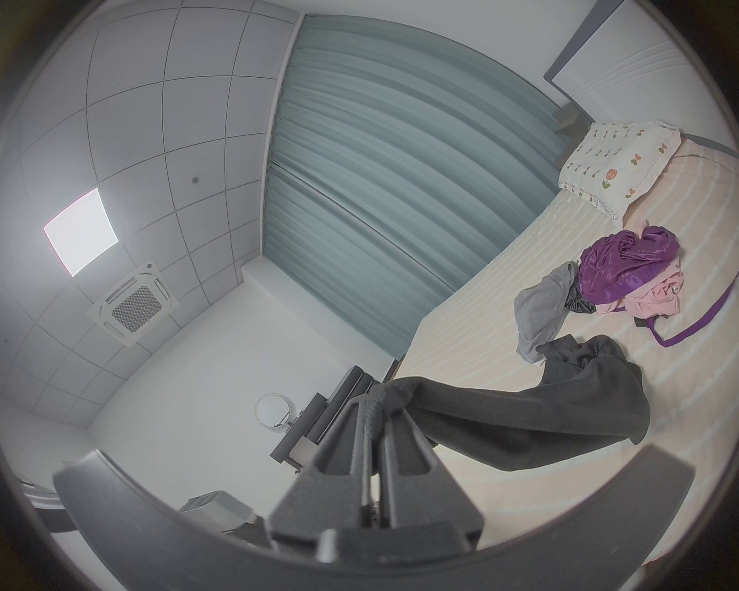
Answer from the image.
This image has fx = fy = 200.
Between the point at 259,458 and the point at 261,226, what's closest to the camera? The point at 259,458.
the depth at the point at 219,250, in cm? ~225 cm.
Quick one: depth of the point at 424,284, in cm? ~198 cm.
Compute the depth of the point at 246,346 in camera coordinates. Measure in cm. ~267 cm.
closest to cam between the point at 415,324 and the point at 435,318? The point at 435,318.
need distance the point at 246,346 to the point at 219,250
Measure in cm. ~145 cm.
